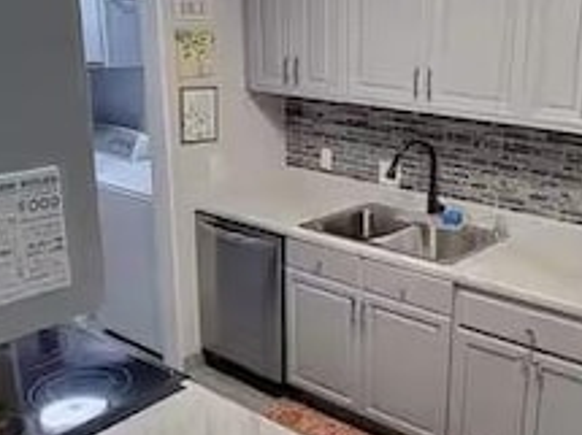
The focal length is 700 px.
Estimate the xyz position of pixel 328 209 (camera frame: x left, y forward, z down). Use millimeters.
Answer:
(-198, 3321, -37)

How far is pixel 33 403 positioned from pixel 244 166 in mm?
2122

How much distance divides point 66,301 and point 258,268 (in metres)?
2.03

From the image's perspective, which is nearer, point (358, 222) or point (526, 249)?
point (526, 249)

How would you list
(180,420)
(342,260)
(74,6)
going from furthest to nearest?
(342,260) > (180,420) > (74,6)

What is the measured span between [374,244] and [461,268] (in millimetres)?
484

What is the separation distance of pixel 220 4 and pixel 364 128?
87 centimetres

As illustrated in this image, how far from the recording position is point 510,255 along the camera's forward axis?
2.64 metres

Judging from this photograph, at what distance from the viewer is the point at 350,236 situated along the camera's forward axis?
3.28m

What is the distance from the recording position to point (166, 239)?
3503 mm

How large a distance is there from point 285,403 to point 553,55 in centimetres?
197

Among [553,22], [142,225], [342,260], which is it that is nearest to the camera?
[553,22]

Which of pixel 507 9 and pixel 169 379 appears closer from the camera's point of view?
pixel 169 379

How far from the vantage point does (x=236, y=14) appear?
3447mm

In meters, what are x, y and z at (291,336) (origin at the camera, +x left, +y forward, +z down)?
(-0.02, 3.21, 0.53)

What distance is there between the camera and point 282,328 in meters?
3.23

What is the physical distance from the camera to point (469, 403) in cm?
258

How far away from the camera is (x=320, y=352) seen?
310 centimetres

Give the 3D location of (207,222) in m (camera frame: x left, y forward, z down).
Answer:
(0.36, 3.45, 0.03)

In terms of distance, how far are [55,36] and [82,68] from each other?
6 cm

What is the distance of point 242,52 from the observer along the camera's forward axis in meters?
3.50

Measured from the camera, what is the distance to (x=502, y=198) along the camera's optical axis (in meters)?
2.98

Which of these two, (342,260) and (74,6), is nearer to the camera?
(74,6)
